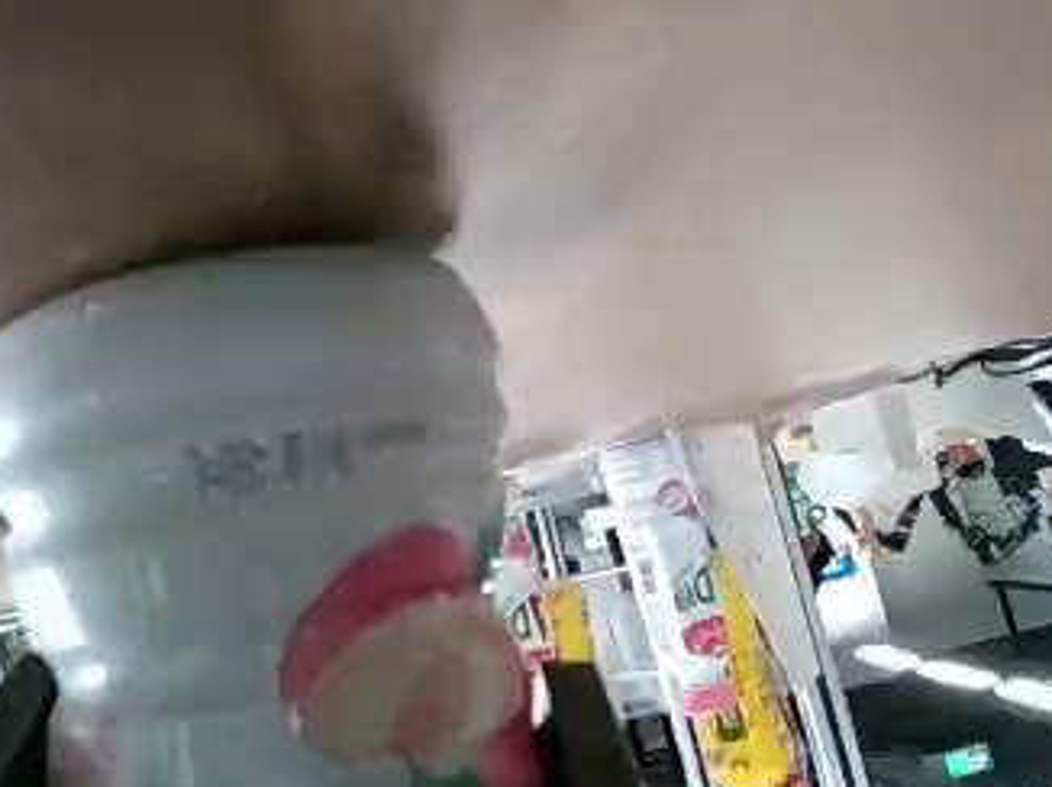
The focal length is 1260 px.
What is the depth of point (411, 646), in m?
0.114
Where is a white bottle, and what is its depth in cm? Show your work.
Pixel: (233, 453)
Endpoints: (64, 684), (510, 640)
Span in pixels = √((510 - 64)² + (684 - 640)²) = 448 px
Actual span ≈ 4.3 cm
Depth = focal length × actual span / span in pixels = 1260 × 4.3 / 448 = 12.1 cm
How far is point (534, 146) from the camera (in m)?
0.119
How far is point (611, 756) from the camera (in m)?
0.120
